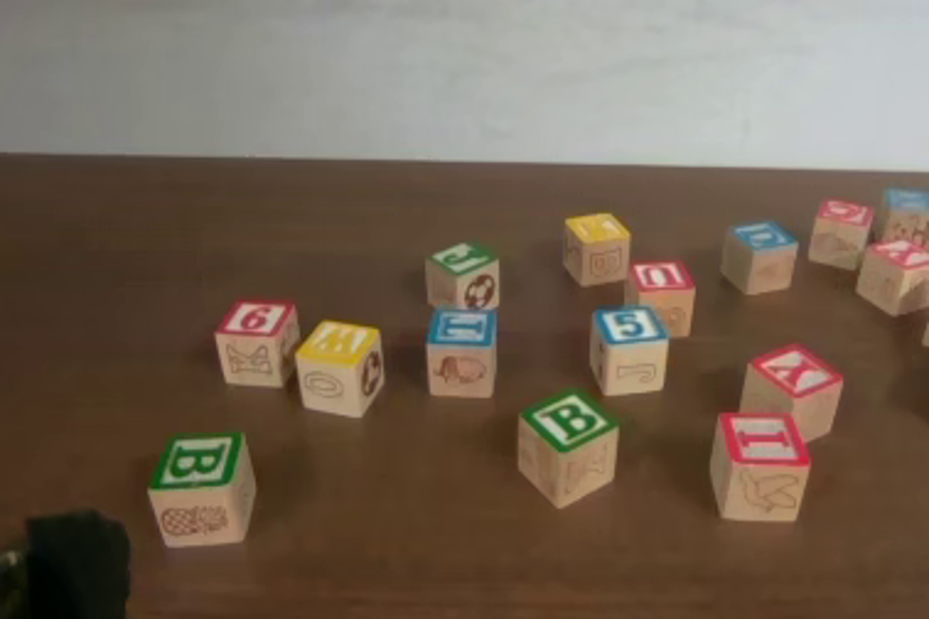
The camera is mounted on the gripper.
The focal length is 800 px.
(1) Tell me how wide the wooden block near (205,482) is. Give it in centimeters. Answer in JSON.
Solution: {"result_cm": 3.9}
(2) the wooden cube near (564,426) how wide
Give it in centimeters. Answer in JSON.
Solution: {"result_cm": 4.5}
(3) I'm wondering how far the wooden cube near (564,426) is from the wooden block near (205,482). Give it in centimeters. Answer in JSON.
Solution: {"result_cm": 13.7}
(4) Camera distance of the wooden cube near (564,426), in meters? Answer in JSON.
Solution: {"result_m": 0.320}
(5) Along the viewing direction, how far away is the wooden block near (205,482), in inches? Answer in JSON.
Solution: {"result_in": 11.5}
